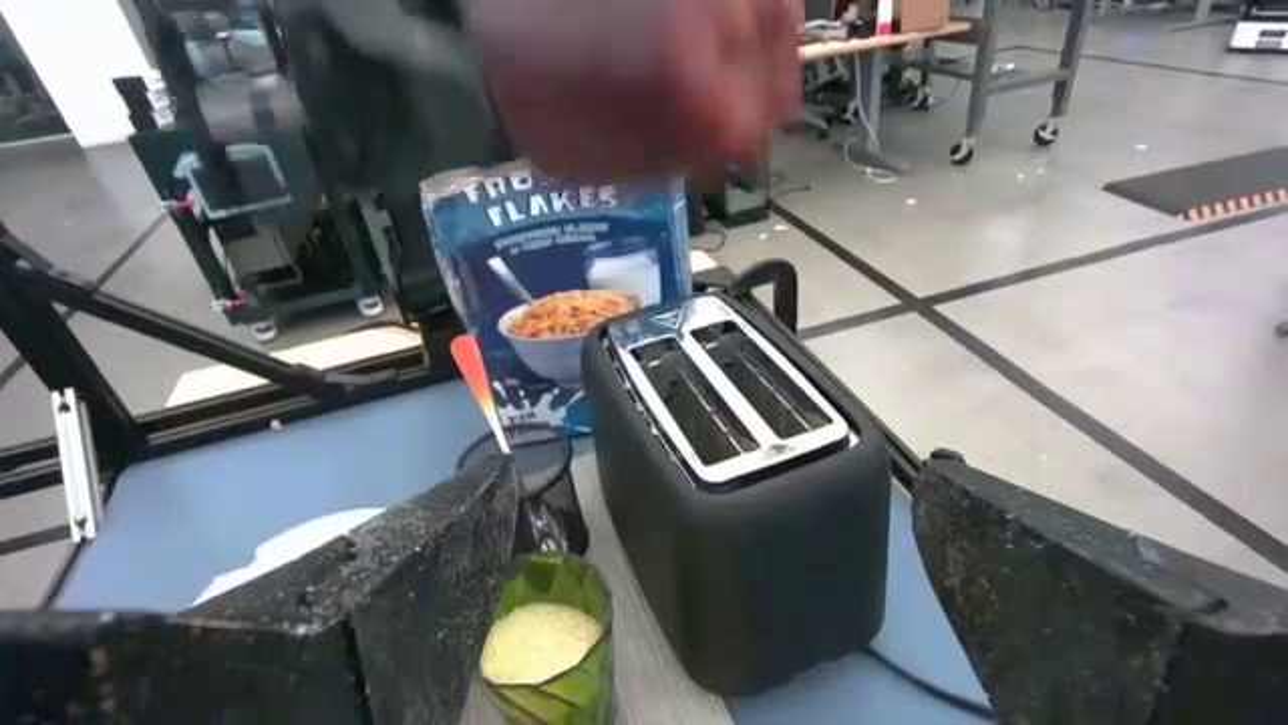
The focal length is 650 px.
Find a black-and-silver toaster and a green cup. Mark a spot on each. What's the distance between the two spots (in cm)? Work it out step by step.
Black-and-silver toaster: pixel (739, 444), depth ≈ 35.5 cm
Green cup: pixel (552, 576), depth ≈ 39.8 cm
Gap in the image plane ≈ 13.9 cm
Depth gap = 39.8 − 35.5 = 4.3 cm
Total distance = √(gap in the image plane² + depth gap²) = √(13.9² + 4.3²) = 14.5 cm
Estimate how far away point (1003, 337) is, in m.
2.08
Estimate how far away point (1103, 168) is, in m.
3.10
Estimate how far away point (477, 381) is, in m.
0.52
